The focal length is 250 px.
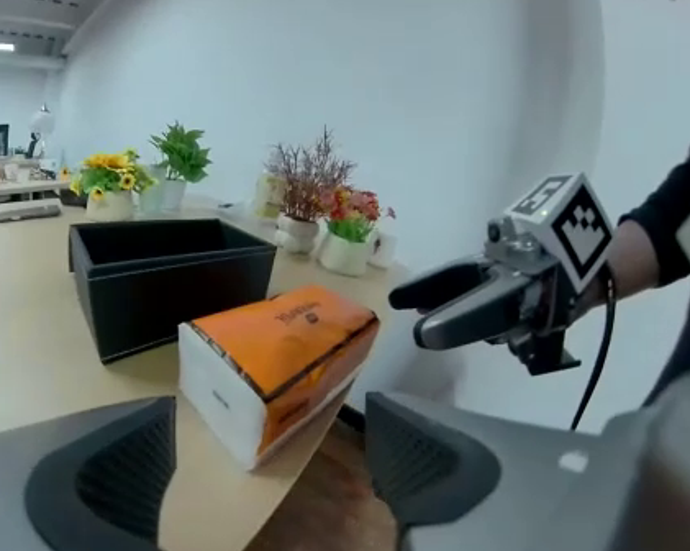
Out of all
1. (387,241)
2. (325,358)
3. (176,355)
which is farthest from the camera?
(387,241)

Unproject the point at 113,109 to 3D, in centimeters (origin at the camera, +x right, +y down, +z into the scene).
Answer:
(-189.7, -154.1, 131.1)

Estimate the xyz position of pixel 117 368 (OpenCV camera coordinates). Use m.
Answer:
(-0.187, 0.081, 0.143)

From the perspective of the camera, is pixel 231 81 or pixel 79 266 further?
pixel 231 81

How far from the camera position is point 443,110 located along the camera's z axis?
753mm

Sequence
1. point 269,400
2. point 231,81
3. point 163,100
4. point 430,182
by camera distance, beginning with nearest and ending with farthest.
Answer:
1. point 269,400
2. point 430,182
3. point 231,81
4. point 163,100

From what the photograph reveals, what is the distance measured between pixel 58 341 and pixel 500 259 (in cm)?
42.6

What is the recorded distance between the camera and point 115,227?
196 millimetres

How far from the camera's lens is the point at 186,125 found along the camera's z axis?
1093 mm

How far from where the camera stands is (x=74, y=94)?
1550mm

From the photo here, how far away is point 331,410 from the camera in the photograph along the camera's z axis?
0.21 meters

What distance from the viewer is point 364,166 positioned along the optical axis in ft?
2.88

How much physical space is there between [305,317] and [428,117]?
86.7 centimetres

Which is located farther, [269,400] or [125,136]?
[125,136]

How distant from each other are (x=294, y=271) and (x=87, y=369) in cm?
39.2

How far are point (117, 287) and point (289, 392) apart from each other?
14.8cm

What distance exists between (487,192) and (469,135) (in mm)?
190

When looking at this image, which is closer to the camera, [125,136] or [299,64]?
[299,64]

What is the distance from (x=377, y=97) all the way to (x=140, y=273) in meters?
0.95

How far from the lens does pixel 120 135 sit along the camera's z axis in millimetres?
1339

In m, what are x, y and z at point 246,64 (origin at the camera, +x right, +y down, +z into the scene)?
(-0.395, -1.013, 0.904)

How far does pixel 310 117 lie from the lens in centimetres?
89.0

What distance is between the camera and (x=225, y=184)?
108.5 centimetres
